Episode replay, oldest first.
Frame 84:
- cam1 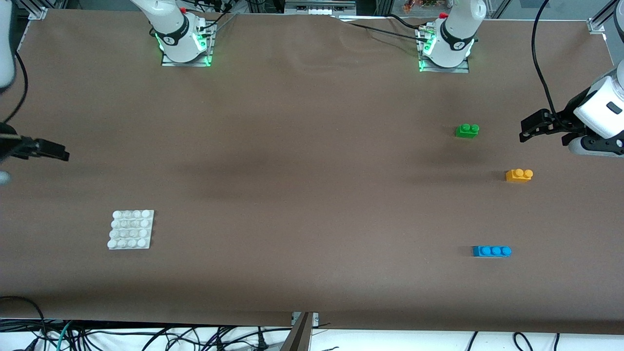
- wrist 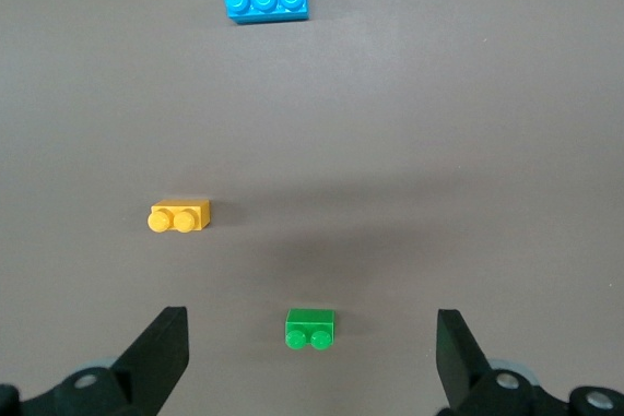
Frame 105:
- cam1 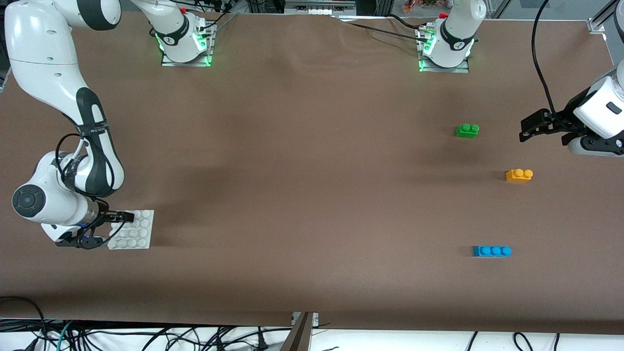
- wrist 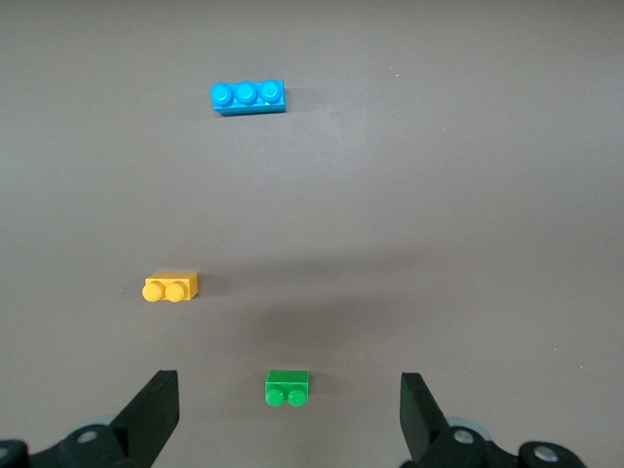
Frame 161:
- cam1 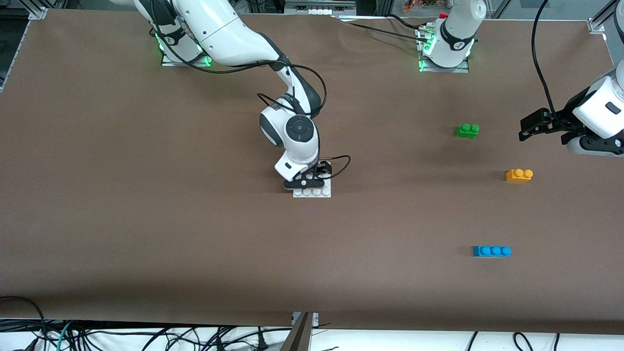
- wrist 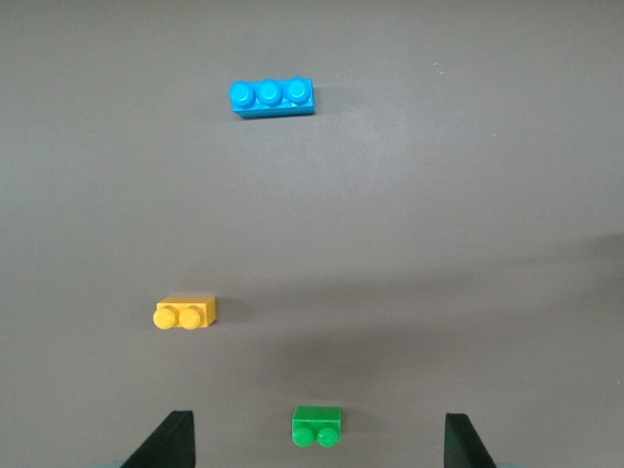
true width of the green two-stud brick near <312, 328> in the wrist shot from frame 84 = 6.4 centimeters.
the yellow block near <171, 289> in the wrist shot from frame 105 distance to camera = 52.0 centimeters.
